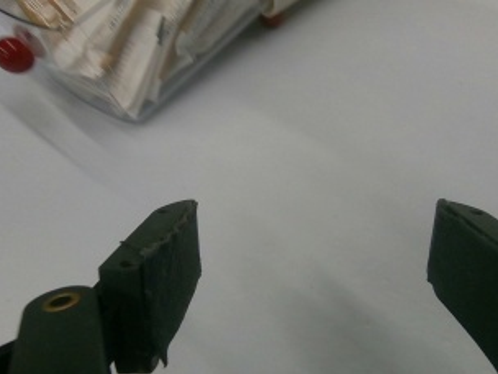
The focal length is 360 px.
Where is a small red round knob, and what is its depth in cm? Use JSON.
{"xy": [12, 54], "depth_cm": 17.2}
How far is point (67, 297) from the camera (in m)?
0.066
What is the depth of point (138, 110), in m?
0.183
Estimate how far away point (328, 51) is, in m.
0.225
